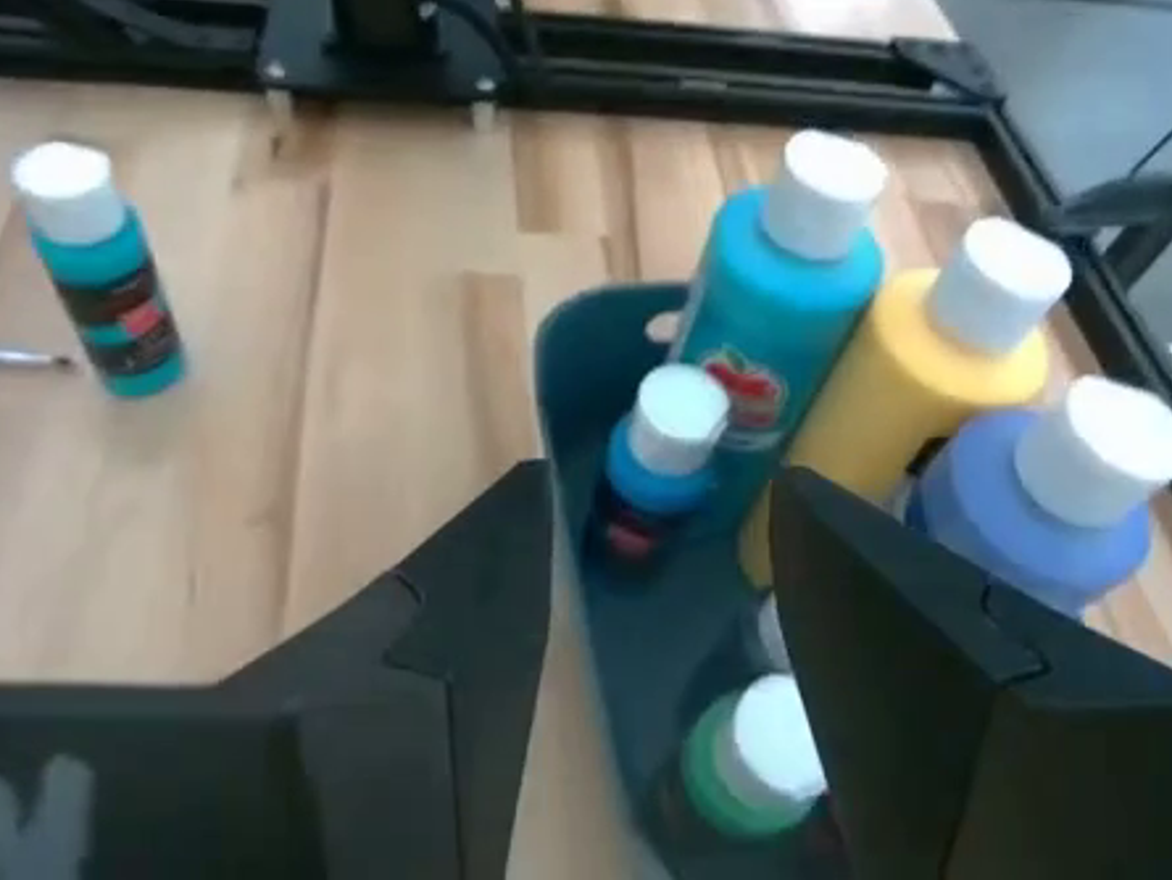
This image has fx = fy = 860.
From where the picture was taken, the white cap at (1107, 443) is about 17.6 centimetres away.
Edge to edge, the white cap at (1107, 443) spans 3.4 centimetres.
